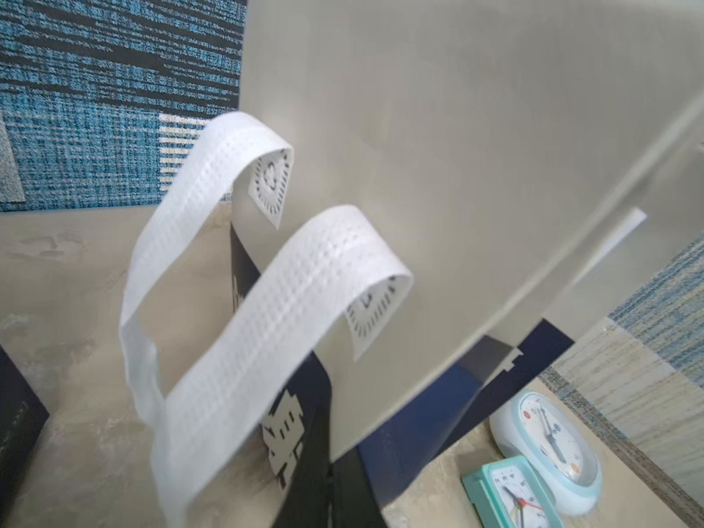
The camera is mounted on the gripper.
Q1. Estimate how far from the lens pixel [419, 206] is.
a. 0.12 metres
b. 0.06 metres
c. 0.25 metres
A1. b

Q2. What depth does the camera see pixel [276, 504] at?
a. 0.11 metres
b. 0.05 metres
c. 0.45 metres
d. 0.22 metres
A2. d

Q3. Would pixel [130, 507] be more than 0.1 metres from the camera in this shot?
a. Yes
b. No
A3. a

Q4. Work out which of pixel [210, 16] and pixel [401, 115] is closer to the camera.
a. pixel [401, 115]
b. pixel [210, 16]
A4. a

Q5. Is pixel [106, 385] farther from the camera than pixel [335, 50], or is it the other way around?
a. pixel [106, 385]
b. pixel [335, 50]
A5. a

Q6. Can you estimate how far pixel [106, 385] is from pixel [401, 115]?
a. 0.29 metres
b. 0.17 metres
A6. a

